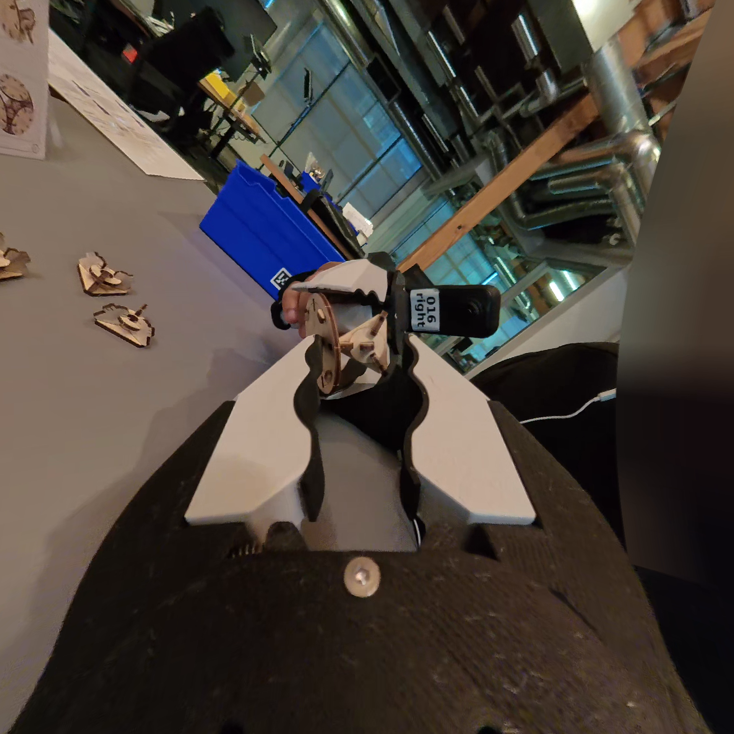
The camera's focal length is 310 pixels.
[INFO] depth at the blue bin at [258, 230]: 420 mm.
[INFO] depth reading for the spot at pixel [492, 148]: 3533 mm.
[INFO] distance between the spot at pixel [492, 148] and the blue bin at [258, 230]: 4197 mm.
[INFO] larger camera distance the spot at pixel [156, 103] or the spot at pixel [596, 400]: The spot at pixel [156, 103].
